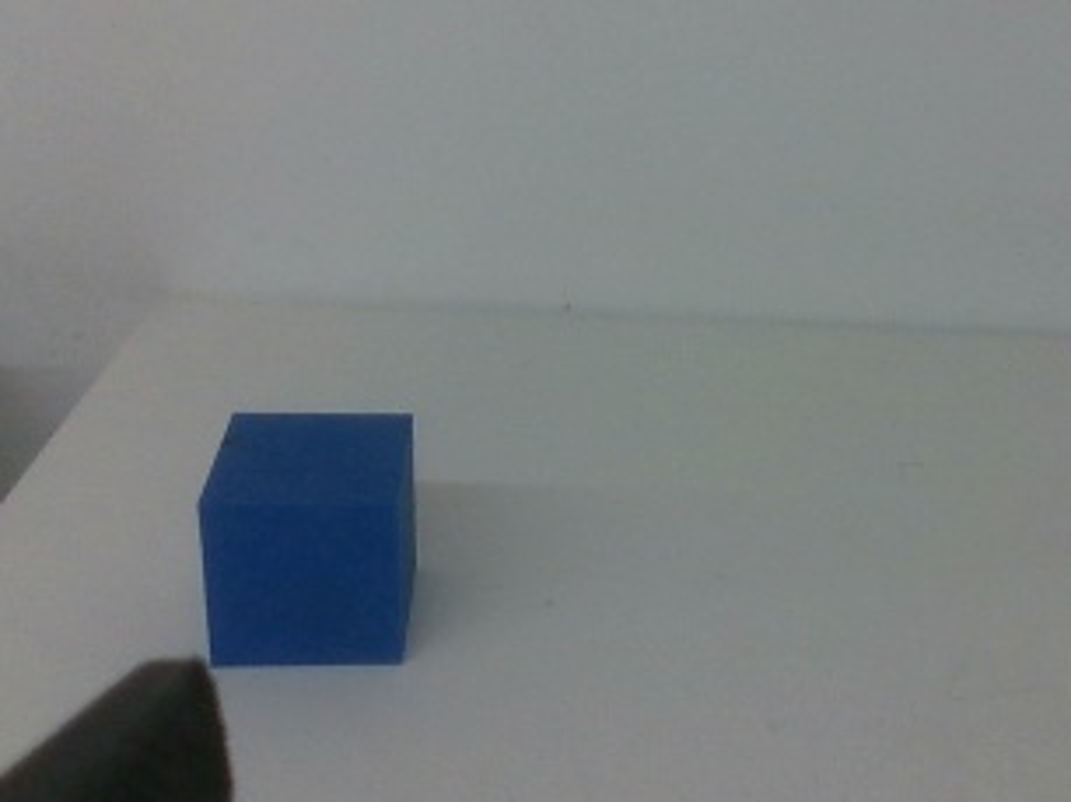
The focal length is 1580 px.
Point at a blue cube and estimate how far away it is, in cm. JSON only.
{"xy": [309, 488], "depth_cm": 42.1}
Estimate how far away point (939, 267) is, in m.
0.645
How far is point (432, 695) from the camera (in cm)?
43.4
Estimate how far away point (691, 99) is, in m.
0.620
